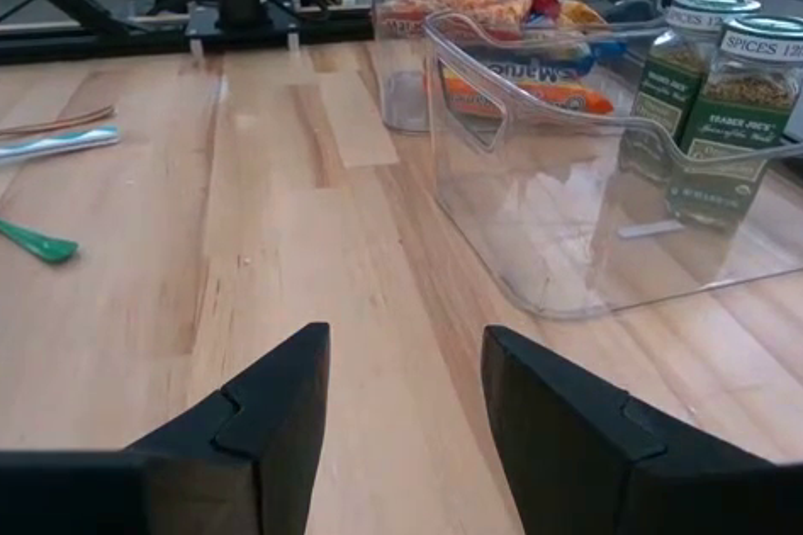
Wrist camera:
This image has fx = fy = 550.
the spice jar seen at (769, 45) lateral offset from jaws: Right by 0.177 meters
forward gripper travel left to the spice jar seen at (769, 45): 0.174 meters
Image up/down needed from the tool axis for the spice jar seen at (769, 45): Up
